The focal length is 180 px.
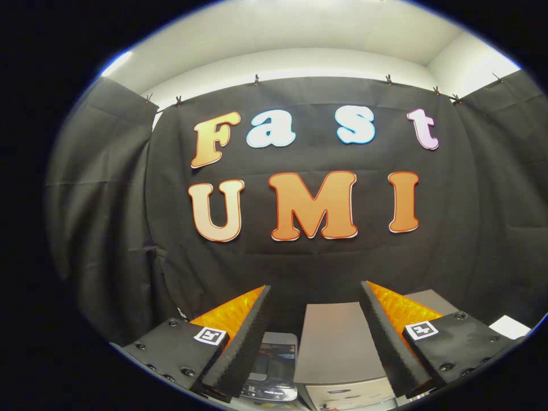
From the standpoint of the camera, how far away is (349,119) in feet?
2.352

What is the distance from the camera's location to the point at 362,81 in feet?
2.291

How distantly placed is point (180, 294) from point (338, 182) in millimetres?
1130

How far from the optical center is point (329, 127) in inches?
29.28

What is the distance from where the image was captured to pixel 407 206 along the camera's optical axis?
25.46 inches

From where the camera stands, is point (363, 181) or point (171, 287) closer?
point (363, 181)

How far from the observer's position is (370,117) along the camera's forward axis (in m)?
0.691

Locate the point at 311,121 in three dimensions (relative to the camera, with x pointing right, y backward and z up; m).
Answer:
(0.155, -0.767, 0.455)

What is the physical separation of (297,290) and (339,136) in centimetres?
83.4

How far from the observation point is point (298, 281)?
76.9 centimetres

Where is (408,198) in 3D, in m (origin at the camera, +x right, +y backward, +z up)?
(0.579, -0.646, 0.036)

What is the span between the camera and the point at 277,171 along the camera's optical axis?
0.795 metres

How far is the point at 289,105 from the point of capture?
2.619ft

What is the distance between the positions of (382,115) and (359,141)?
9.09 inches

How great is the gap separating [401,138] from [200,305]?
5.046 feet

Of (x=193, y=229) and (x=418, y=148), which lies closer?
(x=418, y=148)

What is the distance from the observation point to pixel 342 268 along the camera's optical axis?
0.721 m

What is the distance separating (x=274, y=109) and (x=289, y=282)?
968mm

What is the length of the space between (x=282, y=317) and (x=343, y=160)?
93.4 cm

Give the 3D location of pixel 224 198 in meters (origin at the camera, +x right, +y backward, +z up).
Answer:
(-0.238, -0.858, 0.039)
